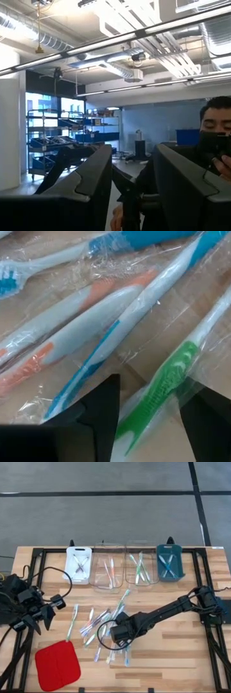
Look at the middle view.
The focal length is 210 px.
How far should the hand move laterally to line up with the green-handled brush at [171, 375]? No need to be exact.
7mm to the right.
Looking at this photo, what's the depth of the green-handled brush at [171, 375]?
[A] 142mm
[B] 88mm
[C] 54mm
B
